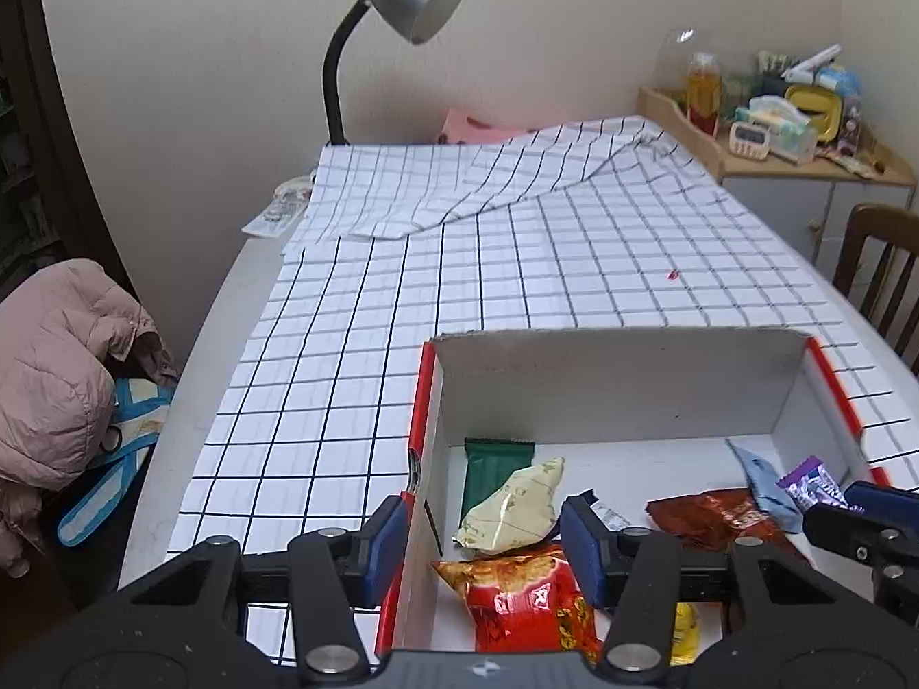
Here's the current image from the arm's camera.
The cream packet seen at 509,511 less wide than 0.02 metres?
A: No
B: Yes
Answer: A
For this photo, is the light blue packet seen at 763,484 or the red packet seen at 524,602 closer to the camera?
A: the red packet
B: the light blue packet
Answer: A
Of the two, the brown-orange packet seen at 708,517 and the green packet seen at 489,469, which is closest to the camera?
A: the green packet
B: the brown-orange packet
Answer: B
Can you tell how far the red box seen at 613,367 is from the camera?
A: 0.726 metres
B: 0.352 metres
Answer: B
